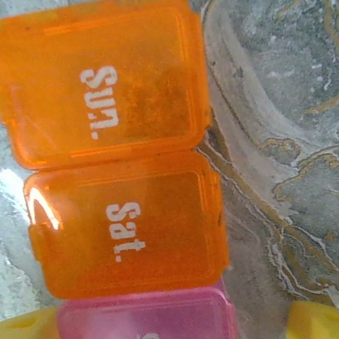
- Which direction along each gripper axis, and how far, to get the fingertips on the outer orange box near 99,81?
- left: 1.6 centimetres, then up: 6.5 centimetres, then back: 0.1 centimetres
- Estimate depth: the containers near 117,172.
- about 6.5 centimetres
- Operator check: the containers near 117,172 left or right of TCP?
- left
